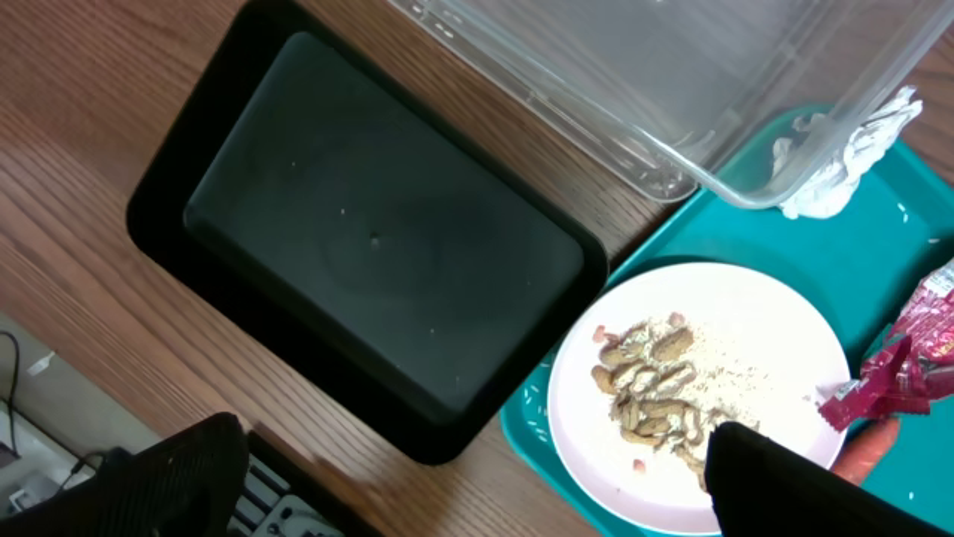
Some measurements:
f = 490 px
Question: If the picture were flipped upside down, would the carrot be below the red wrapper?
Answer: no

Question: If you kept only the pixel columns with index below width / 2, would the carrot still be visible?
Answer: no

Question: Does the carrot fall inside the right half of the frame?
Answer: yes

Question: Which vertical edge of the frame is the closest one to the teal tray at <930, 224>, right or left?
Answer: right

